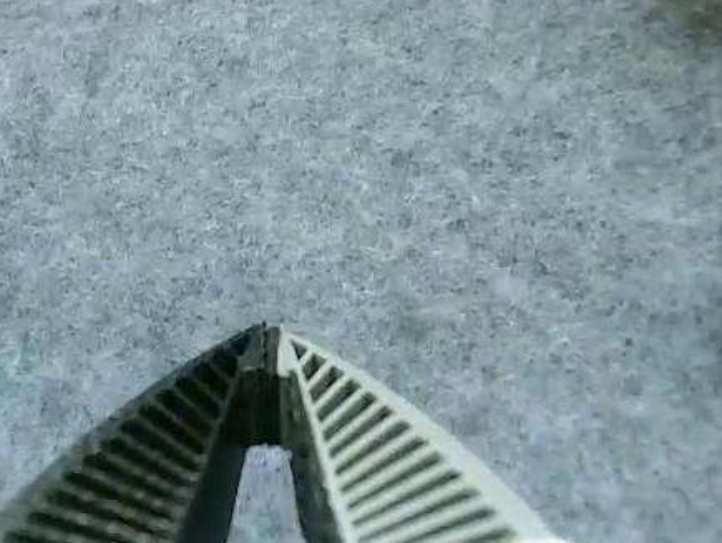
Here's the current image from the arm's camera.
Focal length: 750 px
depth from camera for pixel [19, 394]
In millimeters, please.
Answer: Somewhere near 142mm.
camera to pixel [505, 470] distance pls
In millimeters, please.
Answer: Pixel [505, 470] sits about 136mm away.
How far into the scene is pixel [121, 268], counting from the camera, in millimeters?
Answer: I'd estimate 145mm.
